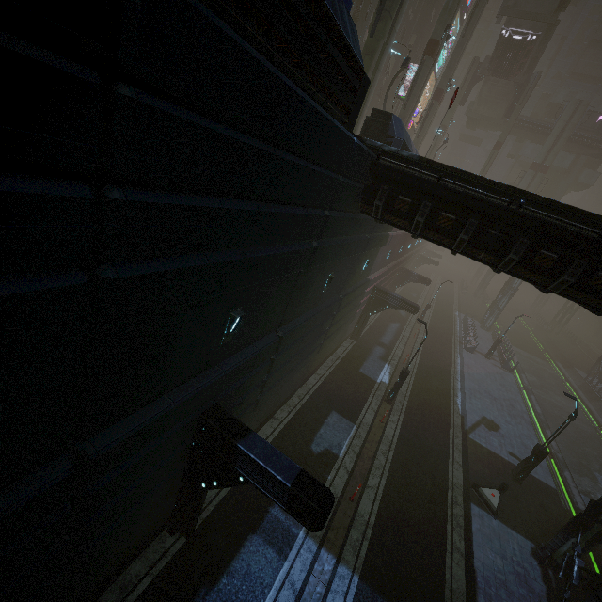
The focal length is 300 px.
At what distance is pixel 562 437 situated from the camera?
966 inches

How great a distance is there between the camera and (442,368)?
25.8 meters

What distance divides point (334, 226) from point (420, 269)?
62.5 m

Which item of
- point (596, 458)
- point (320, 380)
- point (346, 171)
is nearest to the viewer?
point (346, 171)

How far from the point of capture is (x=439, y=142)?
42.7 meters

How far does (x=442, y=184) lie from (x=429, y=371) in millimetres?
19514

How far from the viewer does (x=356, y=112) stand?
7.68m

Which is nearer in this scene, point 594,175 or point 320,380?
point 320,380

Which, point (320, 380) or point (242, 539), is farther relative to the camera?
point (320, 380)

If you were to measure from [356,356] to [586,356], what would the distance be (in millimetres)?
48516

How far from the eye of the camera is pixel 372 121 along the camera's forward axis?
43.5 ft

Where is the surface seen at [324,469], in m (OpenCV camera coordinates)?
(0.99, 7.24, 12.91)

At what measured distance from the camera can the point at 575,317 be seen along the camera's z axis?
77.5m

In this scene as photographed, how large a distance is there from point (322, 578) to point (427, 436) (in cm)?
1017

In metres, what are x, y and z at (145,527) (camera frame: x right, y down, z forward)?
(-4.25, 6.18, 8.23)

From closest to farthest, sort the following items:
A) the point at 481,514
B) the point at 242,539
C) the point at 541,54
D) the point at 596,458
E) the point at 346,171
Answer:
the point at 346,171 → the point at 242,539 → the point at 481,514 → the point at 596,458 → the point at 541,54

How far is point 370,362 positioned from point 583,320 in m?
81.4

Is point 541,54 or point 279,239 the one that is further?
point 541,54

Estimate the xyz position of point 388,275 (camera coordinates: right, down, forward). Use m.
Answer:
(8.10, -2.38, 27.72)

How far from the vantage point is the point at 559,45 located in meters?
50.8

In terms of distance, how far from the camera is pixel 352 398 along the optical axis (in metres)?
17.9

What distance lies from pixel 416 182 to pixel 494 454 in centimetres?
1746

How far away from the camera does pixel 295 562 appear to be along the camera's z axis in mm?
9547
